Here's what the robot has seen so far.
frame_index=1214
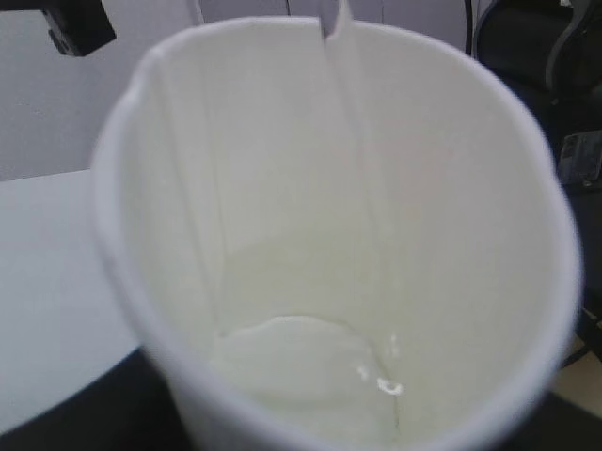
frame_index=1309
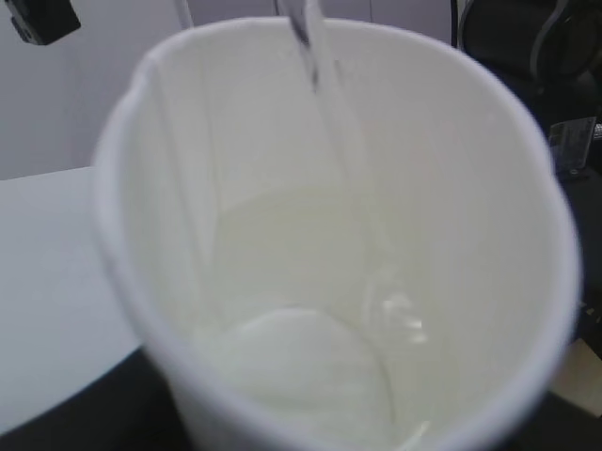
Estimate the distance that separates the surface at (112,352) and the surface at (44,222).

~23.2cm

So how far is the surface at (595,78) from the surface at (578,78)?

~2.0cm

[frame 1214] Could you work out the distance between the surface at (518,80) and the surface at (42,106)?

~57.9cm

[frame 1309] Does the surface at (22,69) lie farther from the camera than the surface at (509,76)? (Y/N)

Y

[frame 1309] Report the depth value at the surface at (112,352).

~38.5cm

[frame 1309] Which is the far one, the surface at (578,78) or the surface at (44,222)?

The surface at (44,222)

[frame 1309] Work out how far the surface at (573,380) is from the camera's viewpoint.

~35.6cm

